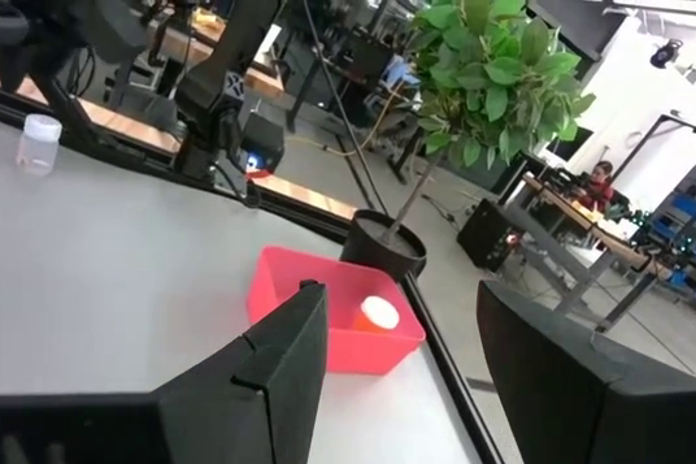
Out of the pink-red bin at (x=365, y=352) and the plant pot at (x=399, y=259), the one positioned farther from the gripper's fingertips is the plant pot.
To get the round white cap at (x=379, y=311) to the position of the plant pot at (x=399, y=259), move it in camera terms 2.7 centimeters to the right, 5.2 centimeters up and 8.2 centimeters forward.
